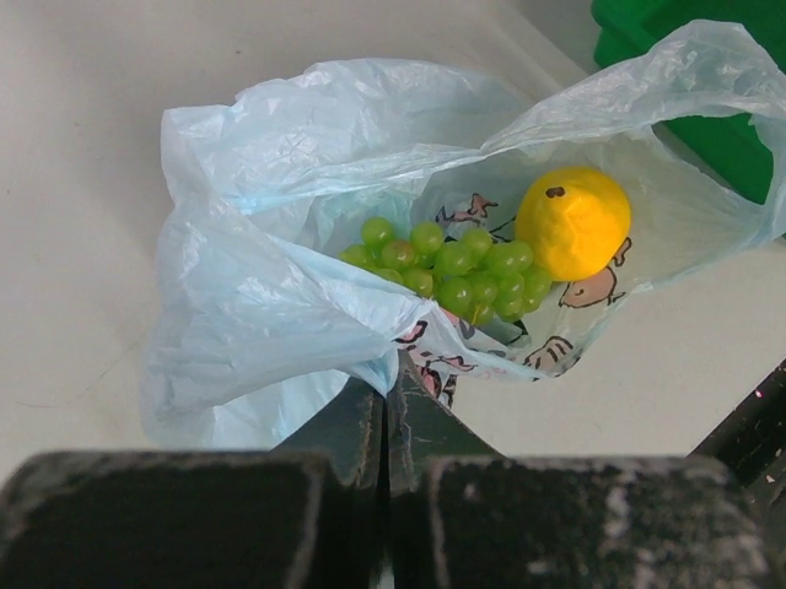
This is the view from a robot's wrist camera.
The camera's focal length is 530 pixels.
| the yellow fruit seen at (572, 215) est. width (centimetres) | 6.9 |
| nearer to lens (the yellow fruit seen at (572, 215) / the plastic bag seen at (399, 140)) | plastic bag |
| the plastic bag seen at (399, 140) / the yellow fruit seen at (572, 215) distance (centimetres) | 11.8 |
